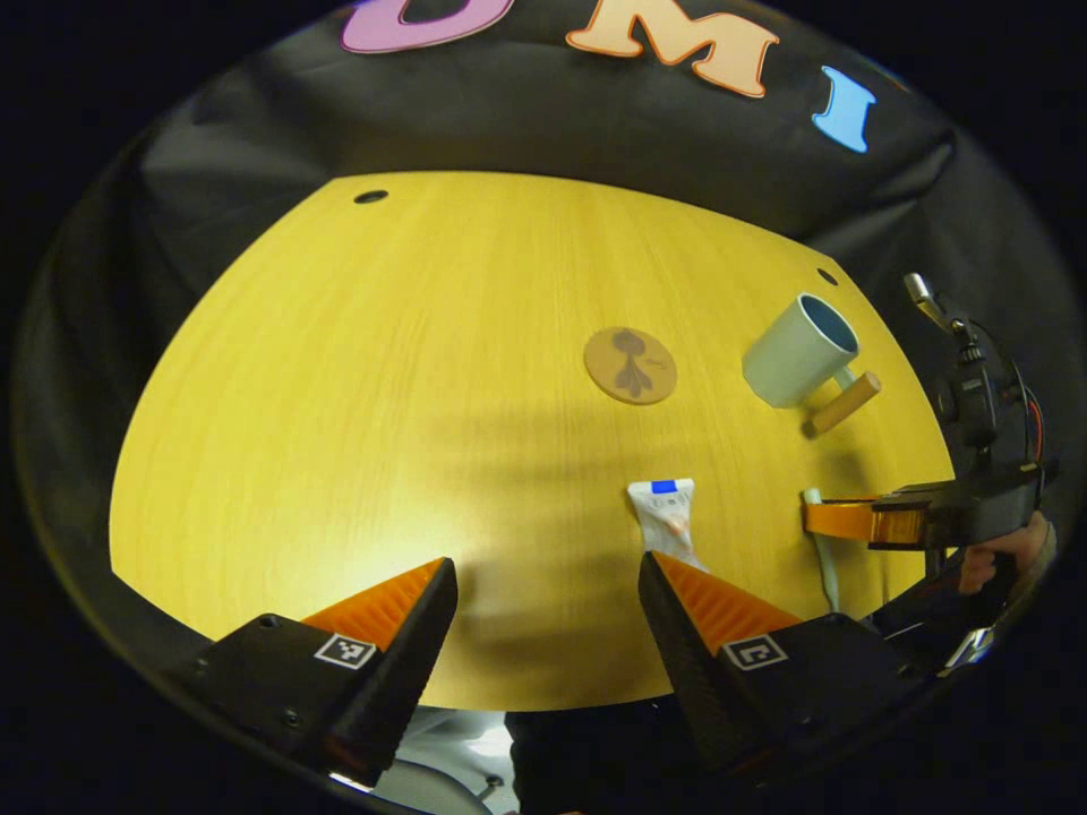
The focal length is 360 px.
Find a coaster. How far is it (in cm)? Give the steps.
Pixel: (625, 358)
Opposite edges: (586, 343), (672, 387)
Apparent size = √((672 - 586)² + (387 - 343)²) = 97 px
Physical size ≈ 8.7 cm
Depth = focal length · physical size / apparent size = 360 · 8.7 / 97 = 32.3 cm
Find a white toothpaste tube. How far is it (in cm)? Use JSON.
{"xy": [660, 496], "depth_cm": 23.4}
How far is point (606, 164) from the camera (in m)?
0.48
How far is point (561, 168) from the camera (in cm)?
48.6
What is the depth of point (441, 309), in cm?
30.8
